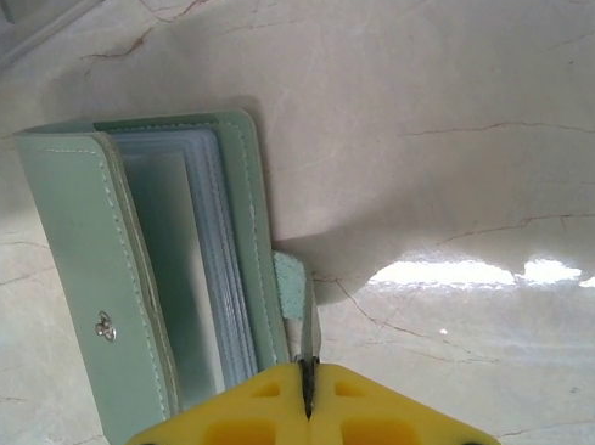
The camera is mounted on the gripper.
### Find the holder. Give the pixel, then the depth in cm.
<138, 248>, 11.1 centimeters

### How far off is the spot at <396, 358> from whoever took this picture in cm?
13.9 centimeters

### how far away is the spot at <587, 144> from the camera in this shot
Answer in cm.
10.1 centimeters

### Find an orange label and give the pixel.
not visible

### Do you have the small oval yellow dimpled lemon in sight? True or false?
false

